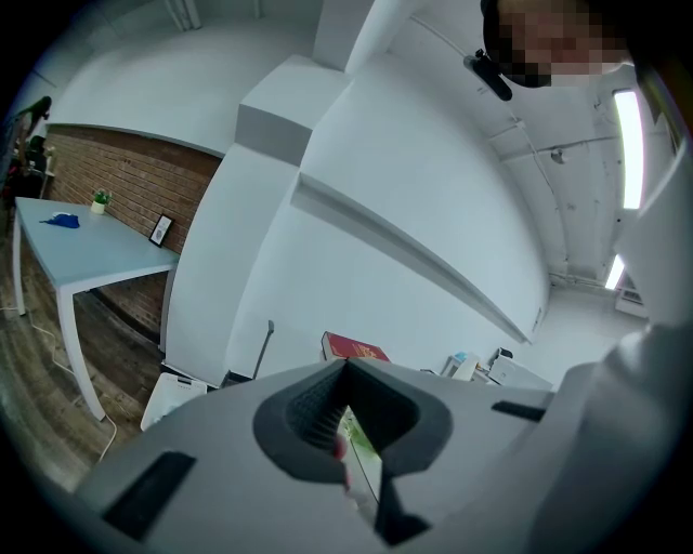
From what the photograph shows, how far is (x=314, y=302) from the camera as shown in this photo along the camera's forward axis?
105.3 cm

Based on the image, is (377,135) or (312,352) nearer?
(377,135)

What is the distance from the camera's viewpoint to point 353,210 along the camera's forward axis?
1003mm

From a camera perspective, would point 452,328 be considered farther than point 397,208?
Yes

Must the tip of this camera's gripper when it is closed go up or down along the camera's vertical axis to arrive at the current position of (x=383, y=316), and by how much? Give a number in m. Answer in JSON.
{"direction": "down", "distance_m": 0.242}

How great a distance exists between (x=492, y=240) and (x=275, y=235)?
1933mm

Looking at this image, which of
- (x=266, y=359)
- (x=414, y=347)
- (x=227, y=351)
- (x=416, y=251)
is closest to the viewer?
(x=227, y=351)

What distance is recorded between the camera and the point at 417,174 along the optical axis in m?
0.952

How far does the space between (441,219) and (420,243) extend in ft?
0.905

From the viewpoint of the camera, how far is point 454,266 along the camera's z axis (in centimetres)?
116.1

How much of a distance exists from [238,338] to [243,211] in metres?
0.807

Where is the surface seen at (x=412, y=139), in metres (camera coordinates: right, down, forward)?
(0.473, -0.982, 0.898)

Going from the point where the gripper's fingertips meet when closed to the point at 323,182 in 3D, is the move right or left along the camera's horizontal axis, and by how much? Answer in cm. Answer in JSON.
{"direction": "left", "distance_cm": 12.5}

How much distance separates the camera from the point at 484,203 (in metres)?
1.197

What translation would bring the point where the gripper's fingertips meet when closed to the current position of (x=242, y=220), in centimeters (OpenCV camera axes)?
(-51.6, -34.0, 59.7)

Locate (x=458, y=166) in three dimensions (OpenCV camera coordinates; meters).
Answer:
(0.951, -0.938, 1.045)

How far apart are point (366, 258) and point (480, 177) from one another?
55.13 inches

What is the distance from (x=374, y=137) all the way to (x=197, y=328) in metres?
1.545

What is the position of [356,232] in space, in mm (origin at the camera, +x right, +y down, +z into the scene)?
(79, -303, 1051)

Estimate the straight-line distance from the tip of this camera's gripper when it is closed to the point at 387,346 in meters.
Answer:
1.316

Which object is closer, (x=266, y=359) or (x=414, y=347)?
(x=266, y=359)

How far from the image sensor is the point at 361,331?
1180 millimetres

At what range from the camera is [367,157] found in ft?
2.773

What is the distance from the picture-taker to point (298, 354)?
3.550 feet

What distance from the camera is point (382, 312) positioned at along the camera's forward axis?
1.201 m

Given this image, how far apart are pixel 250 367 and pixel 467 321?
2107mm

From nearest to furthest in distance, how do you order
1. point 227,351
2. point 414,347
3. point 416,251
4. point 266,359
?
point 227,351 < point 266,359 < point 416,251 < point 414,347
